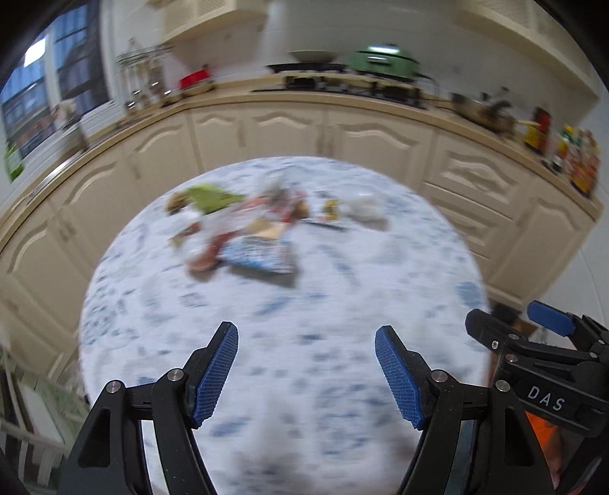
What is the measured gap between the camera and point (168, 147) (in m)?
0.989

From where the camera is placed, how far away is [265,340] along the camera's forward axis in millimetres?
238

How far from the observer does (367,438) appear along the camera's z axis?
6.65 inches

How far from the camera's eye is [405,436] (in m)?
0.165

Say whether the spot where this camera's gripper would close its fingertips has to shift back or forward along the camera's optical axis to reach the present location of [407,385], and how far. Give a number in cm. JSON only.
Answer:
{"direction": "back", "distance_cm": 5.8}

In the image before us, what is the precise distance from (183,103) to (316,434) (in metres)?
1.481

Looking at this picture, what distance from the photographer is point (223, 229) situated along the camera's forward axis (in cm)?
30.1

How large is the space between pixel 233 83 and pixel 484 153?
5.334ft

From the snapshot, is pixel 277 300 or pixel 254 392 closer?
pixel 254 392

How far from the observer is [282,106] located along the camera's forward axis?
2.659ft

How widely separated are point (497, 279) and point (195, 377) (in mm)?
1278

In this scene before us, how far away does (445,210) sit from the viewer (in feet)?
2.687

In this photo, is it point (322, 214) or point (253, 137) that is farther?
point (253, 137)

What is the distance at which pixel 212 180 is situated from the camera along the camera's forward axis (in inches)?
17.98

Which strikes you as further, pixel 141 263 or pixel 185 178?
pixel 185 178

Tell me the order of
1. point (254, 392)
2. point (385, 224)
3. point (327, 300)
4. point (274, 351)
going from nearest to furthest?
point (254, 392)
point (274, 351)
point (327, 300)
point (385, 224)

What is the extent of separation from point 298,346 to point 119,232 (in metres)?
1.175

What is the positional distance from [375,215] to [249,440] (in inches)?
12.81

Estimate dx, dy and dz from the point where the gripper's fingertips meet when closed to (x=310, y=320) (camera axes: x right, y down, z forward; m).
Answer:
(0.006, 0.024, 0.122)

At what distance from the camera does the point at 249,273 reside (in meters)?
0.296

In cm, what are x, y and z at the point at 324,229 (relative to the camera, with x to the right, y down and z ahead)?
(2.8, -5.5, 34.6)

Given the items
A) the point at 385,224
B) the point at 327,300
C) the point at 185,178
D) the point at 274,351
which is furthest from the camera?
the point at 185,178

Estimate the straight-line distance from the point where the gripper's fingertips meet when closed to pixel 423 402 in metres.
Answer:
0.080

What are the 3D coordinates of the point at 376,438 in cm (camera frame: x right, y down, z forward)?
(6.6, 15.8, 16.8)

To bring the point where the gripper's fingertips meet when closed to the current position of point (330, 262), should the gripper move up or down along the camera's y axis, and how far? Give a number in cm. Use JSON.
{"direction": "up", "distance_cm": 4.0}

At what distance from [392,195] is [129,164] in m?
1.143

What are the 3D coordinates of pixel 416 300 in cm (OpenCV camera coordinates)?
(13.7, 4.1, 26.4)
